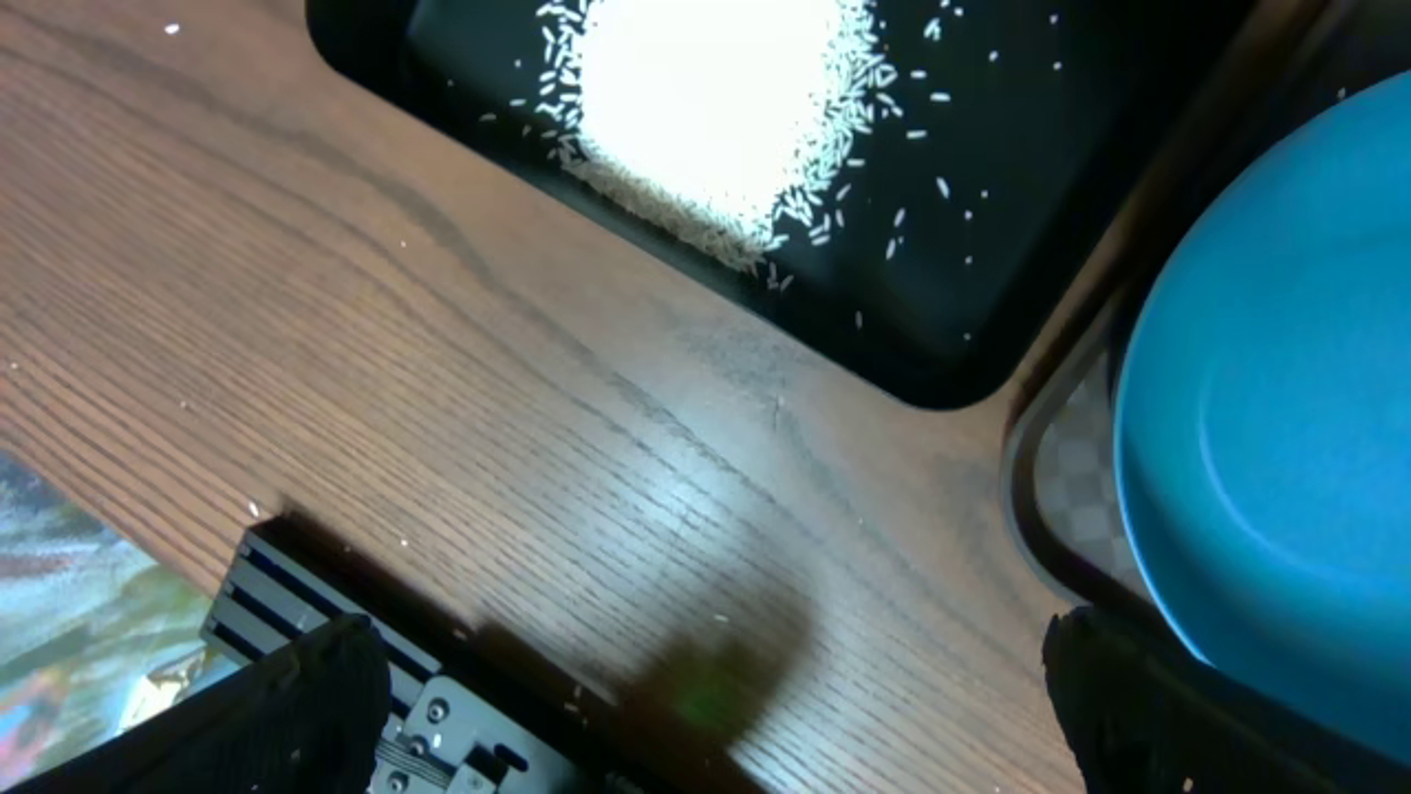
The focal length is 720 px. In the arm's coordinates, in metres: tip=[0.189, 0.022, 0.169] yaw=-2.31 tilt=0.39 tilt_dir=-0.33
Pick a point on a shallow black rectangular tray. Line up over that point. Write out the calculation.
Shallow black rectangular tray: at (1046, 133)
Where the gripper would land: (786, 442)
Gap right in the picture ≈ 0.086 m
Gap up in the picture ≈ 0.111 m
Picture right, in the arm's axes = (cos(yaw), sin(yaw)) = (cos(-2.31), sin(-2.31)) = (-0.674, -0.739)
Picture up, in the arm's axes = (-sin(yaw), cos(yaw)) = (0.739, -0.674)
Move = gap right · picture right + gap up · picture up = 0.086 · (-0.674, -0.739) + 0.111 · (0.739, -0.674) = (0.024, -0.138) m
Target = tip + move = (0.189, 0.022) + (0.024, -0.138) = (0.213, -0.116) m
Distance to move = √(0.024² + (-0.138)²) = 0.140 m
Already lined up (within 0.02 m)? 0.140 ≥ 0.02, so no
